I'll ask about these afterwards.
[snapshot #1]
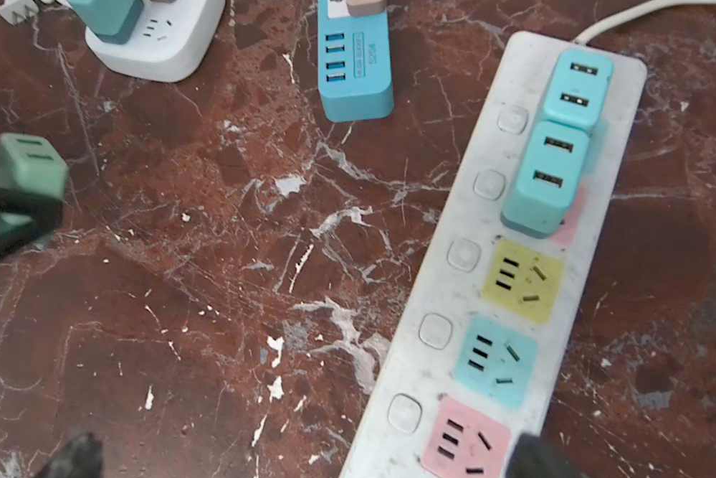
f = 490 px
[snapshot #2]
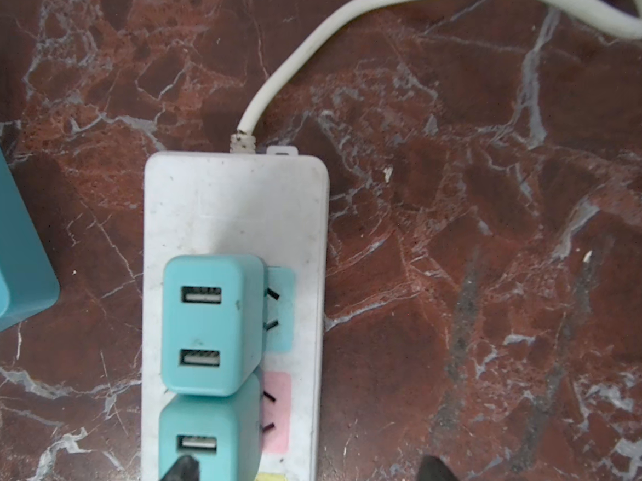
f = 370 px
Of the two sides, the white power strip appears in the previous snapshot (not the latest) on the right.
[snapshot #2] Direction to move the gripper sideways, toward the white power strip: left.
